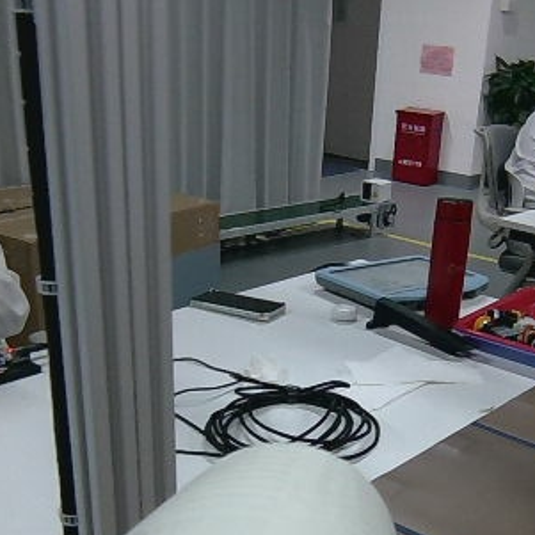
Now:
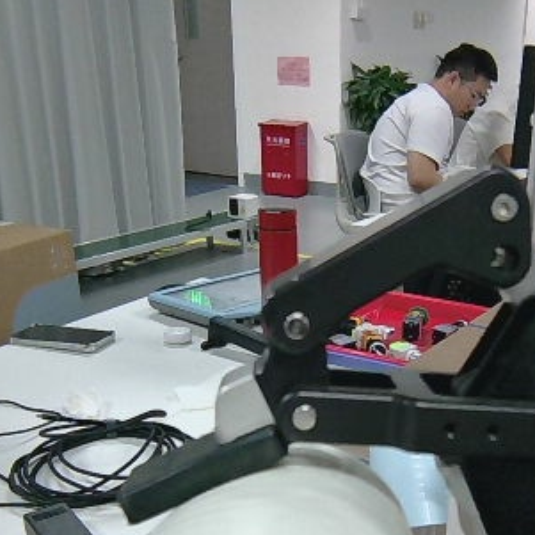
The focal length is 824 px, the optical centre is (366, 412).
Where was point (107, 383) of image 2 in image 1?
[283, 351]
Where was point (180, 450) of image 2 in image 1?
moved
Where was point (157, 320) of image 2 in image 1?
[321, 297]
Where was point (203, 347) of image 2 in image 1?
[368, 326]
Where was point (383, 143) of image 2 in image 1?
[532, 140]
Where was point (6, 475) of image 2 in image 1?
[201, 427]
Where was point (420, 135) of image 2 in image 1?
out of view
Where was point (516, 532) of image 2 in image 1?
moved
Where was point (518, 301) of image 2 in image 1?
moved
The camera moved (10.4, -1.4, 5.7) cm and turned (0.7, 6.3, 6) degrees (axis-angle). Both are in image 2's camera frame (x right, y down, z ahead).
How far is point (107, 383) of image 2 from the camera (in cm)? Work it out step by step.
Match in image 1: (283, 351)
Lens distortion: small
With the camera's turn undone = (283, 351) rotated by (-0.7, -6.3, -6) degrees = (185, 374)
Disparity in x = 185 - 107 = 78 px
Pixels from centre = 185 - 366 = -181 px
Depth = (focal length * move right - pixels from centre * move ahead) / disparity = (824 * 10.4 - (-181) * 5.7) / 78 = (8569.6 - (-1031.7)) / 78 = 9601.3 / 78 = 123.1 cm
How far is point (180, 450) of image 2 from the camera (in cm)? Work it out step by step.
Match in image 1: it moved, so can't triangulate
Depth ≈ 17.8 cm
